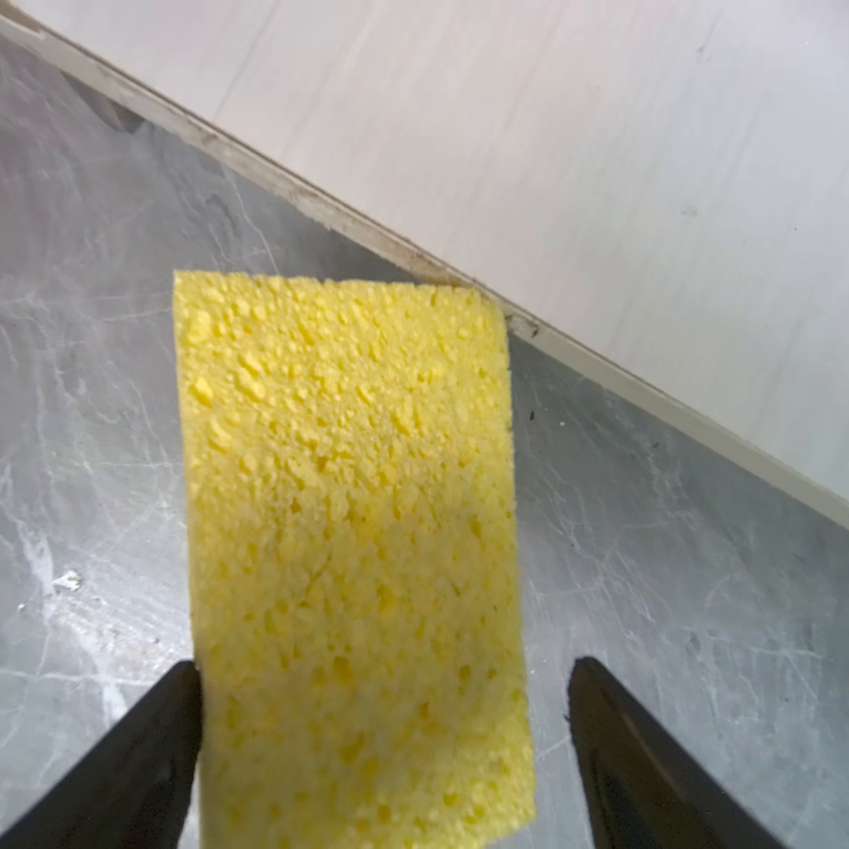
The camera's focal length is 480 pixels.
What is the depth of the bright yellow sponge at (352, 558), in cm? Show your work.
Actual size ≈ 7.6 cm
Edges: (191, 566), (515, 550)
Apparent size = √((515 − 191)² + (566 − 550)²) = 324 px
Depth = focal length × actual size ÷ apparent size = 480 × 7.6 ÷ 324 = 11.3 cm
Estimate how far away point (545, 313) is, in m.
0.12
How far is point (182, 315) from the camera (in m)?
0.10
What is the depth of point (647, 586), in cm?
18.9
